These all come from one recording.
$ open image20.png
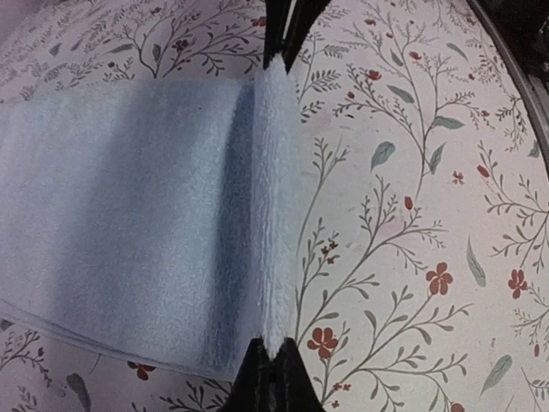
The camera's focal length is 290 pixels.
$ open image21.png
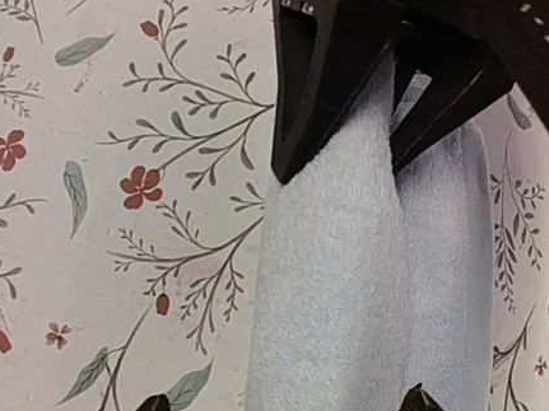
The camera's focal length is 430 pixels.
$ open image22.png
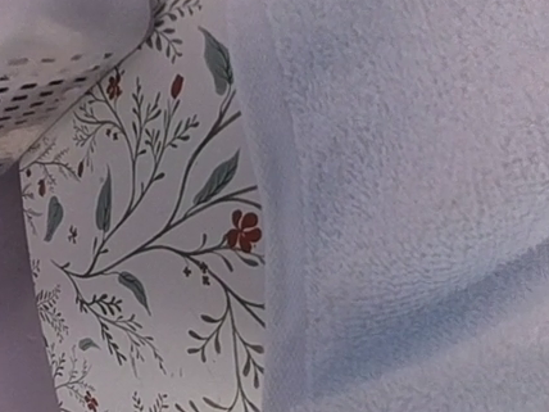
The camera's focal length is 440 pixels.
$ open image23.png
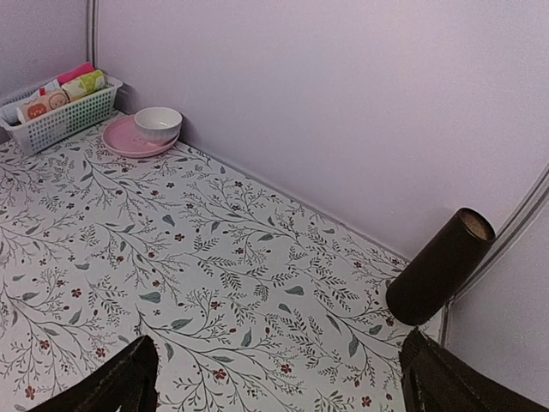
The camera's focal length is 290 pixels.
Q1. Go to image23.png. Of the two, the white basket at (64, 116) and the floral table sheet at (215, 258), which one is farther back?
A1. the white basket

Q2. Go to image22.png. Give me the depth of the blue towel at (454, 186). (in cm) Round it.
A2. 11 cm

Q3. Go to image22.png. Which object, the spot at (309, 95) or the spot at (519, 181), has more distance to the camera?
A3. the spot at (309, 95)

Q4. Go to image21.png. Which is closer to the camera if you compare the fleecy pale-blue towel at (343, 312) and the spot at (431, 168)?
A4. the fleecy pale-blue towel at (343, 312)

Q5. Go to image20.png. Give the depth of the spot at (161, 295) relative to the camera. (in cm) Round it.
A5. 14 cm

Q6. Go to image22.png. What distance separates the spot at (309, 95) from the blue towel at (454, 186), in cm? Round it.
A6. 5 cm

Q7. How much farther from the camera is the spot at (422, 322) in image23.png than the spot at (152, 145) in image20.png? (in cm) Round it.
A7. 27 cm

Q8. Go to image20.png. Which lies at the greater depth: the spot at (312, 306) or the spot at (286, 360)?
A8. the spot at (312, 306)

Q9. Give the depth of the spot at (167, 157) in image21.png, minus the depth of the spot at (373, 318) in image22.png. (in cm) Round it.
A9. 5 cm

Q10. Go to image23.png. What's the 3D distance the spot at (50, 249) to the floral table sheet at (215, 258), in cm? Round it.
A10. 29 cm

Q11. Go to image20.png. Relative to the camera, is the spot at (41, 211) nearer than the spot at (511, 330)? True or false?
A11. false

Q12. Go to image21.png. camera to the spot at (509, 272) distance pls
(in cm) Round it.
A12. 20 cm

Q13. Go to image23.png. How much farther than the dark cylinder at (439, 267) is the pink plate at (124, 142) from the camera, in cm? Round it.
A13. 27 cm

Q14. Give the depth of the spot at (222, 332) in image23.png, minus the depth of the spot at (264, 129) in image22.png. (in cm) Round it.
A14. 23 cm

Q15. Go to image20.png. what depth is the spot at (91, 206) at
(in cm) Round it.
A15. 15 cm

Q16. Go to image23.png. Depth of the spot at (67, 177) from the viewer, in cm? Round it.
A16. 52 cm

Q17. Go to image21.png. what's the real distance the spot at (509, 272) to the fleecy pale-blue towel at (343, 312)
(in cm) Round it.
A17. 13 cm

